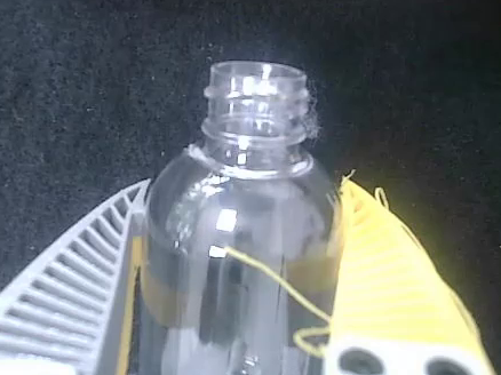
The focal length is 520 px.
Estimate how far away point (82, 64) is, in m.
0.155
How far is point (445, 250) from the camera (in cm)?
15.2
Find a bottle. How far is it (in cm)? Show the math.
Position in the image: (246, 191)
Edges: (145, 233), (341, 235)
Size in pixels = √((341 − 145)² + (235 − 233)²) = 196 px
Actual size ≈ 4.2 cm
Distance = focal length × actual size ÷ size in pixels = 520 × 4.2 ÷ 196 = 11.1 cm
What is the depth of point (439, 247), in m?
0.152
